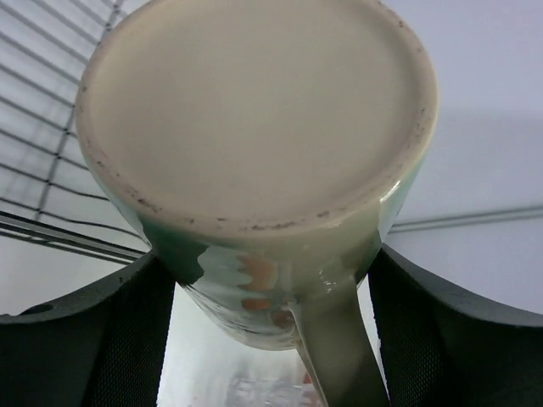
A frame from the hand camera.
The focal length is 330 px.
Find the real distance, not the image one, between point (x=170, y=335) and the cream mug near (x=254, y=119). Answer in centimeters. Around 36.5cm.
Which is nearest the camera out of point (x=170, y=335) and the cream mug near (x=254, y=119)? The cream mug near (x=254, y=119).
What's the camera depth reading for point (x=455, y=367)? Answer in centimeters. Around 7.3cm.
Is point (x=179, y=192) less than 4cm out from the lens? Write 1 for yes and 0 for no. 0
